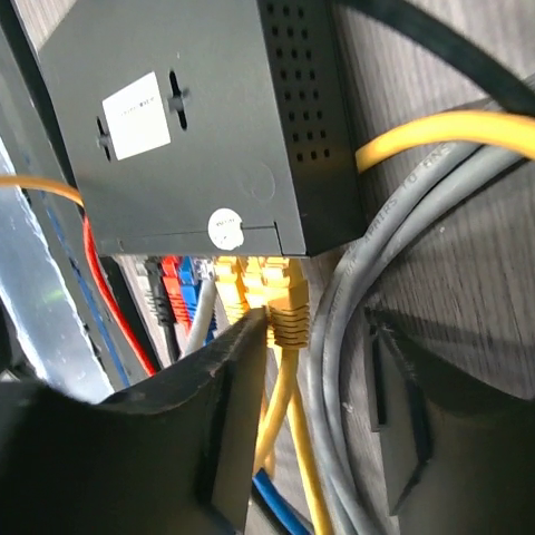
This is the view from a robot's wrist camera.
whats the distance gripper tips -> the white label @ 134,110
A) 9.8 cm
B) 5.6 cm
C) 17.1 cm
A

